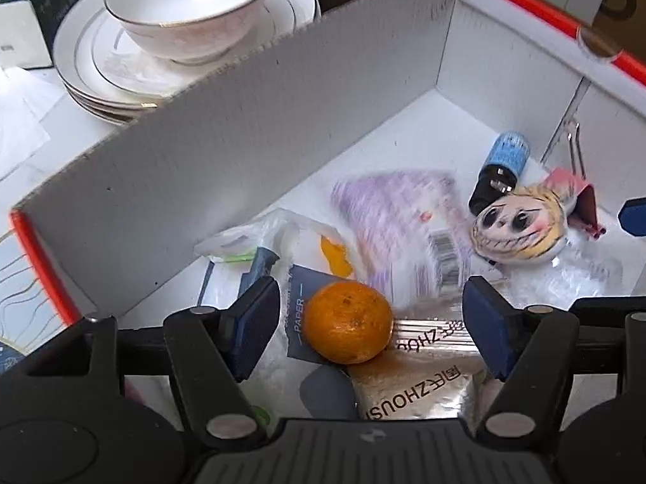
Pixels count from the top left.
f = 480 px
Check whether the orange measures more than 2 centimetres from side to side. (Y/N)
Y
